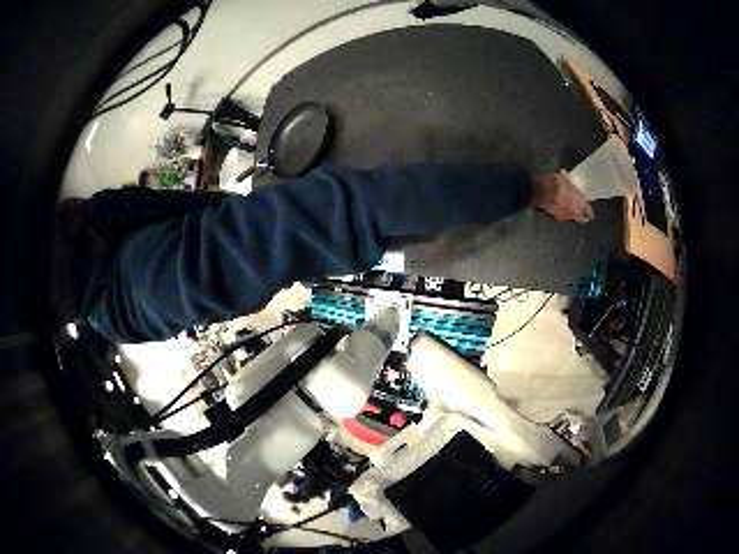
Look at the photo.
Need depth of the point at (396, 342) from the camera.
About 51 cm
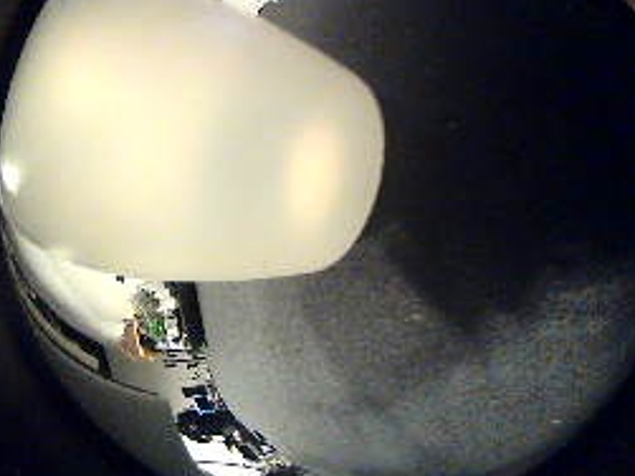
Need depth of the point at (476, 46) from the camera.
About 2 cm
